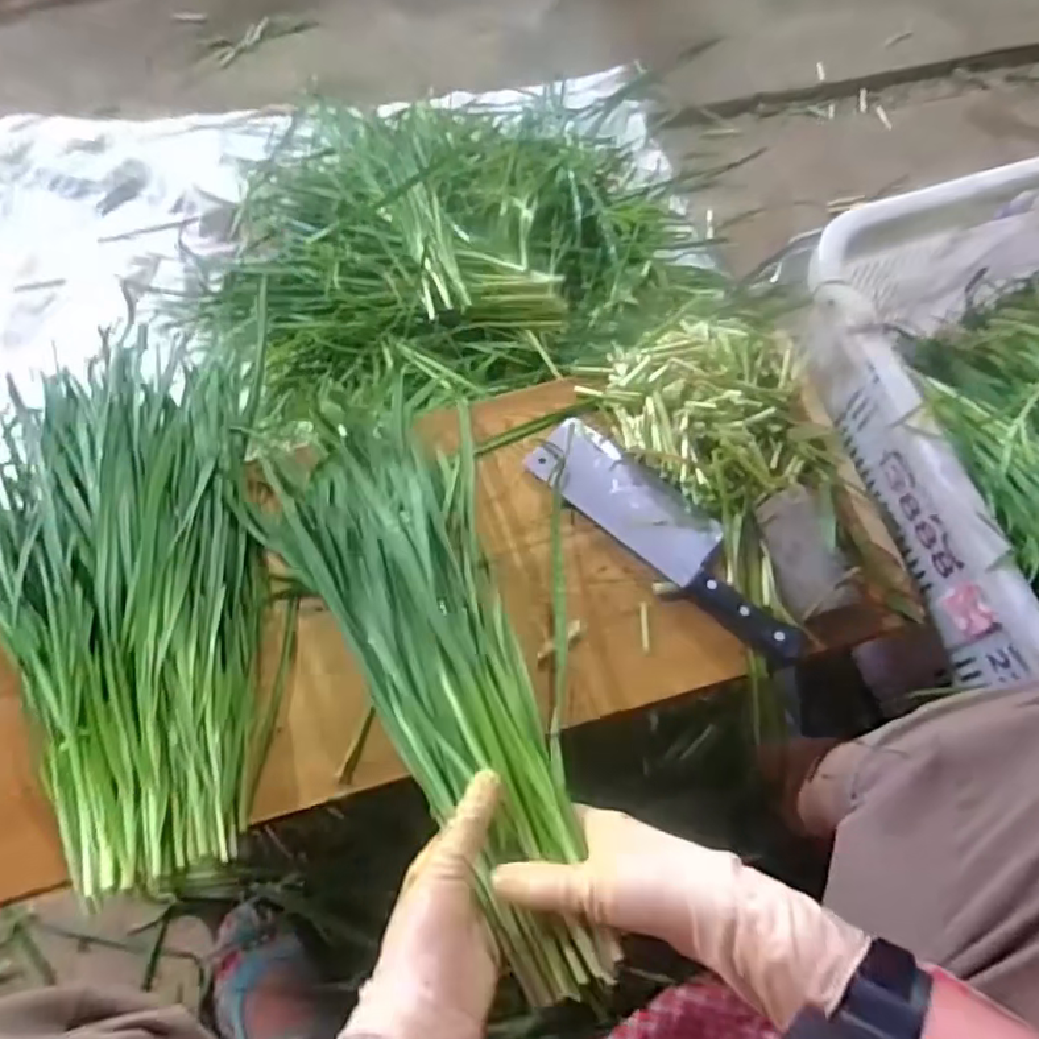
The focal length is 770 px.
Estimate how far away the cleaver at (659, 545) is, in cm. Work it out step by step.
Opposite edges: (547, 435), (805, 648)
Physical size ~ 28.1 cm
Size in pixels = sqrt((805 - 547)**2 + (648 - 435)**2) = 335 px
Depth = focal length * physical size / size in pixels = 770 * 28.1 / 335 = 64.6 cm
